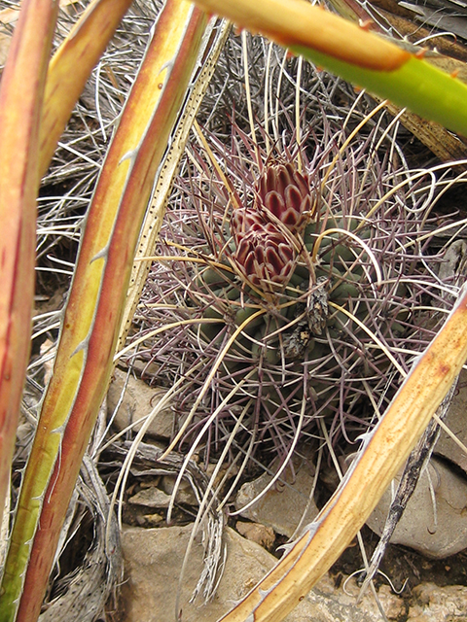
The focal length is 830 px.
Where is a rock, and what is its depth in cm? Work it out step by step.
Position in the image: (280, 501)
Edges: (236, 508), (308, 496)
Apparent size = sqrt((308 - 236)**2 + (508 - 496)**2) = 73 px
True size ~ 2.9 cm
Depth = focal length * true size / apparent size = 830 * 2.9 / 73 = 33.0 cm
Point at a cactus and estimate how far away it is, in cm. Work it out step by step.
Position in the image: (289, 286)
Edges: (225, 455), (371, 114)
Apparent size = sqrt((371 - 225)**2 + (455 - 114)**2) = 371 px
True size ~ 14.1 cm
Depth = focal length * true size / apparent size = 830 * 14.1 / 371 = 31.5 cm
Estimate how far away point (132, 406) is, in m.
0.356
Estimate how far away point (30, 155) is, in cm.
18.6
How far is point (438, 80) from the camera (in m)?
0.182
